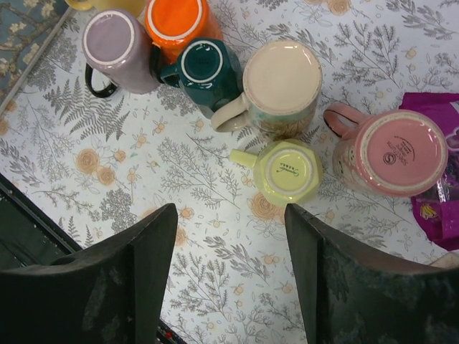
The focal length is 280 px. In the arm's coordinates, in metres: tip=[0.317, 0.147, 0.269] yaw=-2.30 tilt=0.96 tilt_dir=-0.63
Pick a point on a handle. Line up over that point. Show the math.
Handle: at (228, 118)
Spot straight below the gripper: (258, 203)
Gap right in the image: about -0.028 m
Gap up in the image: about 0.102 m
Image right, in the arm's axes = (cos(yaw), sin(yaw)) = (cos(-2.30), sin(-2.30)) = (-0.666, -0.746)
Image up, in the arm's axes = (-sin(yaw), cos(yaw)) = (0.746, -0.666)
Move = gap right * image right + gap up * image up = -0.028 * (-0.666, -0.746) + 0.102 * (0.746, -0.666) = (0.095, -0.047) m
Target = tip + move = (0.317, 0.147) + (0.095, -0.047) = (0.412, 0.100) m
Length of the move = sqrt(0.095^2 + (-0.047)^2) = 0.106 m
Lined up to begin with (within 0.02 m)? 0.106 >= 0.02, so no
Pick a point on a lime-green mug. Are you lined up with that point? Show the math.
Lime-green mug: at (287, 168)
Spot straight below the gripper: (258, 203)
Gap right in the image: about 0.038 m
Gap up in the image: about 0.038 m
Image right, in the arm's axes = (cos(yaw), sin(yaw)) = (cos(-2.30), sin(-2.30)) = (-0.666, -0.746)
Image up, in the arm's axes = (-sin(yaw), cos(yaw)) = (0.746, -0.666)
Move = gap right * image right + gap up * image up = 0.038 * (-0.666, -0.746) + 0.038 * (0.746, -0.666) = (0.003, -0.054) m
Target = tip + move = (0.317, 0.147) + (0.003, -0.054) = (0.320, 0.093) m
Length of the move = sqrt(0.003^2 + (-0.054)^2) = 0.054 m
Lined up (within 0.02 m)? 0.054 >= 0.02, so no
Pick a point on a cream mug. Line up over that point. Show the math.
Cream mug: at (282, 74)
Spot straight below the gripper: (258, 203)
Gap right in the image: about 0.035 m
Gap up in the image: about 0.123 m
Image right, in the arm's axes = (cos(yaw), sin(yaw)) = (cos(-2.30), sin(-2.30)) = (-0.666, -0.746)
Image up, in the arm's axes = (-sin(yaw), cos(yaw)) = (0.746, -0.666)
Move = gap right * image right + gap up * image up = 0.035 * (-0.666, -0.746) + 0.123 * (0.746, -0.666) = (0.068, -0.108) m
Target = tip + move = (0.317, 0.147) + (0.068, -0.108) = (0.385, 0.039) m
Length of the move = sqrt(0.068^2 + (-0.108)^2) = 0.128 m
Lined up to begin with (within 0.02 m)? 0.128 >= 0.02, so no
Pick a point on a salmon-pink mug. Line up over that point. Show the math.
Salmon-pink mug: at (391, 153)
Spot straight below the gripper: (258, 203)
Gap right in the image: about 0.137 m
Gap up in the image: about 0.049 m
Image right, in the arm's axes = (cos(yaw), sin(yaw)) = (cos(-2.30), sin(-2.30)) = (-0.666, -0.746)
Image up, in the arm's axes = (-sin(yaw), cos(yaw)) = (0.746, -0.666)
Move = gap right * image right + gap up * image up = 0.137 * (-0.666, -0.746) + 0.049 * (0.746, -0.666) = (-0.055, -0.135) m
Target = tip + move = (0.317, 0.147) + (-0.055, -0.135) = (0.262, 0.012) m
Length of the move = sqrt((-0.055)^2 + (-0.135)^2) = 0.146 m
Lined up to begin with (within 0.02 m)? 0.146 >= 0.02, so no
